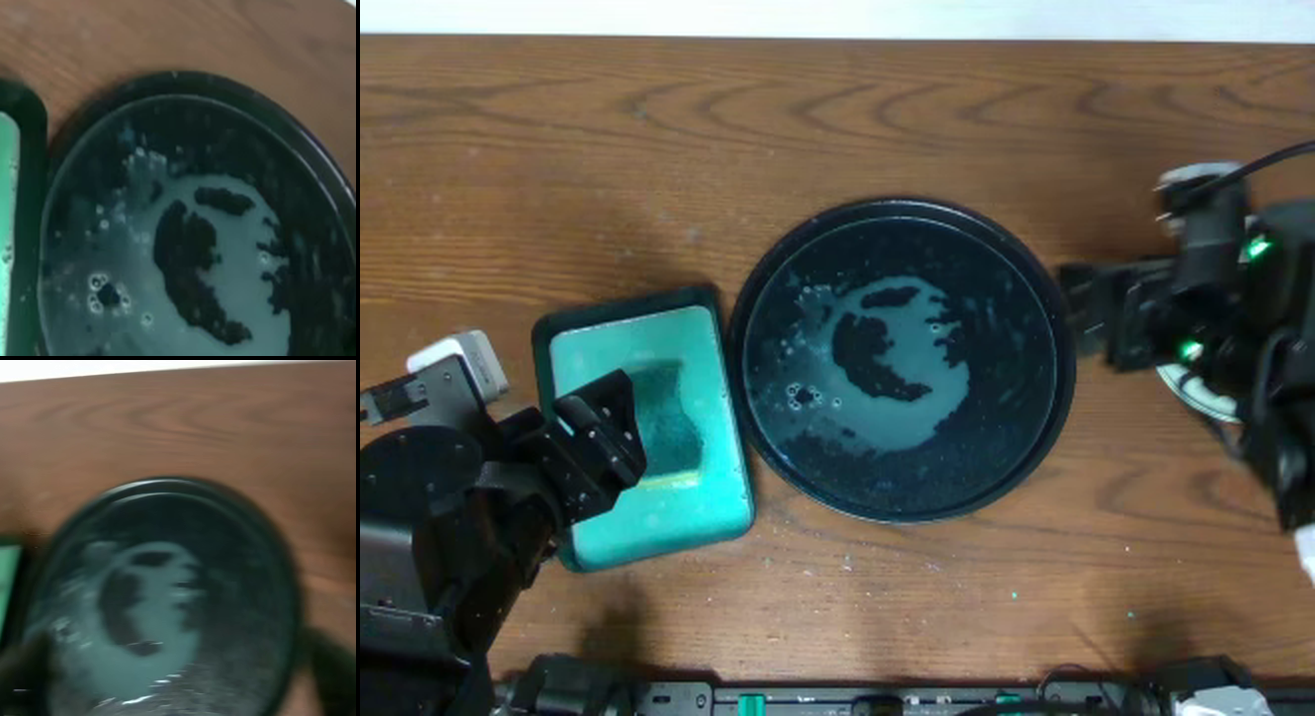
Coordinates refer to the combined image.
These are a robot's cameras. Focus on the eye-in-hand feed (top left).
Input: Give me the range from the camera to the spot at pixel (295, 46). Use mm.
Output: approximately 650mm
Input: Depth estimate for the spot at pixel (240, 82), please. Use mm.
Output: approximately 583mm
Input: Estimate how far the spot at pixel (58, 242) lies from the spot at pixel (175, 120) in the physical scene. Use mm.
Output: approximately 158mm
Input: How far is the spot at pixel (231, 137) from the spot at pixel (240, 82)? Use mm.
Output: approximately 69mm
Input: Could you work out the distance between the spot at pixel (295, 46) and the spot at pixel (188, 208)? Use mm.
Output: approximately 259mm
